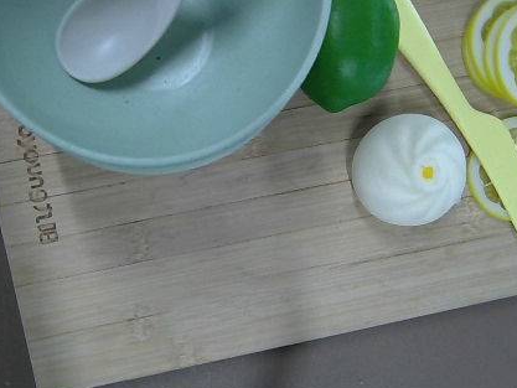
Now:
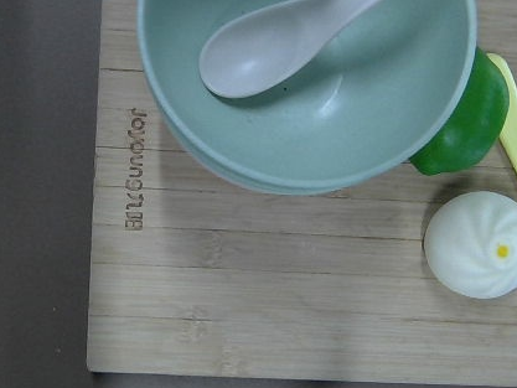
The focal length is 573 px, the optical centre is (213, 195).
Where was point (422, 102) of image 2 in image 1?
[293, 39]
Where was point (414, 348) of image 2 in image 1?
[368, 291]
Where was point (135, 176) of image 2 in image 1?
[37, 186]
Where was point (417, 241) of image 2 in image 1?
[345, 182]
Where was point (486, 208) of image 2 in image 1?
[404, 132]
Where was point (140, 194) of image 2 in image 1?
[47, 203]
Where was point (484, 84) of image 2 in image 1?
[368, 4]
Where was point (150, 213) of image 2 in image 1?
[63, 221]
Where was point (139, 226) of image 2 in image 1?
[55, 237]
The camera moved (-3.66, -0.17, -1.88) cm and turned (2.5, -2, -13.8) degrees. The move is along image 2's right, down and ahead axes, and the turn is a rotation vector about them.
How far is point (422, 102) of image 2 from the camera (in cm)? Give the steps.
In image 1: (293, 39)
Lens distortion: small
Without the rotation = (293, 39) rotated by (-2.5, 2, 13.8) degrees = (344, 90)
Parallax in x = 344 - 422 = -78 px
Pixels from centre = 344 - 213 = 131 px
Depth = (focal length × move right - pixels from centre × move ahead) / parallax = (573 × (-3.66) - 131 × (-1.88)) / (-78) = (-2097.18 - (-246.28)) / (-78) = -1850.9 / (-78) = 23.7 cm
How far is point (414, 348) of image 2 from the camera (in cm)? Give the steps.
In image 1: (368, 291)
Lens distortion: small
Without the rotation = (368, 291) rotated by (-2.5, 2, 13.8) degrees = (360, 355)
Parallax in x = 360 - 414 = -54 px
Pixels from centre = 360 - 213 = 147 px
Depth = (focal length × move right - pixels from centre × move ahead) / parallax = (573 × (-3.66) - 147 × (-1.88)) / (-54) = (-2097.18 - (-276.36)) / (-54) = -1820.82 / (-54) = 33.7 cm
